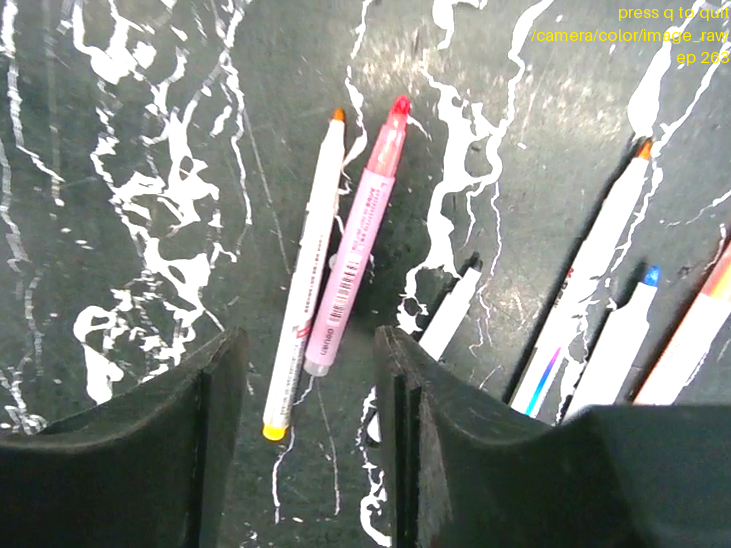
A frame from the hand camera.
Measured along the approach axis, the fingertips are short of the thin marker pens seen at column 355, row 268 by 3.4 cm.
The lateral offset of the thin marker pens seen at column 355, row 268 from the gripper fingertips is 1.5 cm to the right.
